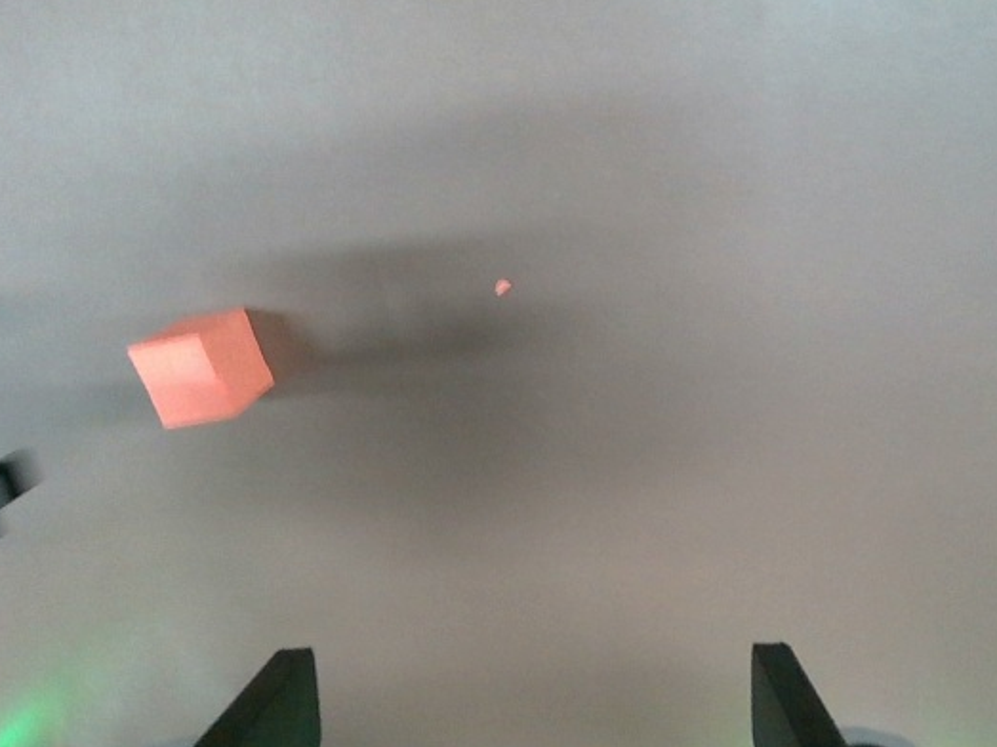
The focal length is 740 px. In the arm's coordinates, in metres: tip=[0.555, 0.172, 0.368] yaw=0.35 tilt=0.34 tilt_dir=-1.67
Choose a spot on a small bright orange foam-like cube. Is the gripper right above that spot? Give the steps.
Small bright orange foam-like cube: pixel (204, 372)
Going straight down, the gripper lands at: (646, 250)
Gap right in the image ~ -0.290 m
Gap up in the image ~ -0.073 m
Image right, in the arm's axes = (cos(yaw), sin(yaw)) = (cos(0.35), sin(0.35)) = (0.939, 0.343)
Image up, in the arm's axes = (-sin(yaw), cos(yaw)) = (-0.343, 0.939)
Move = gap right * image right + gap up * image up = -0.290 * (0.939, 0.343) + (-0.073) * (-0.343, 0.939) = (-0.247, -0.168) m
Goal = tip + move = (0.555, 0.172) + (-0.247, -0.168) = (0.308, 0.004) m
Distance to move = sqrt((-0.247)**2 + (-0.168)**2) = 0.299 m
Lined up (within 0.02 m)? 0.299 >= 0.02, so no
